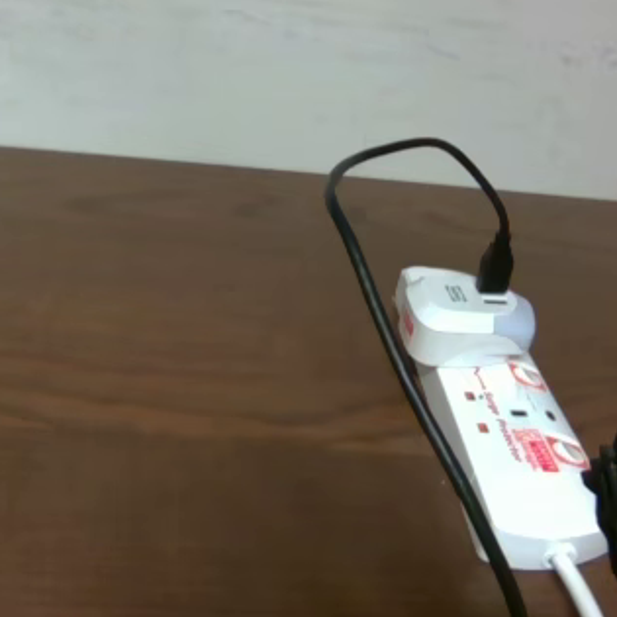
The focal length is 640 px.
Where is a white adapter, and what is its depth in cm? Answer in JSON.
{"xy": [465, 330], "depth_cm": 34.2}
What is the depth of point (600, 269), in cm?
52.4
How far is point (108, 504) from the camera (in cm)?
28.0
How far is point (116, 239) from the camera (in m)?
0.477
